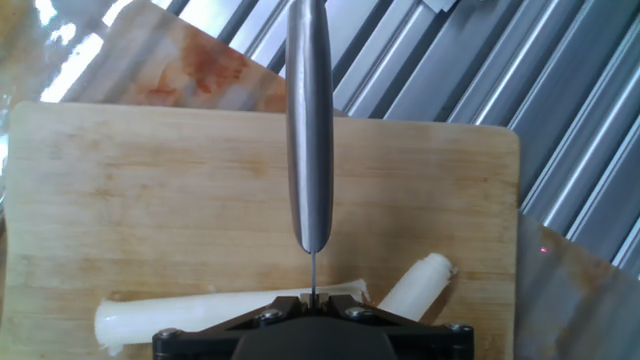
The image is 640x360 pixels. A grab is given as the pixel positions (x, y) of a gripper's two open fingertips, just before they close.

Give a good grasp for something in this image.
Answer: [[392, 260], [444, 308]]

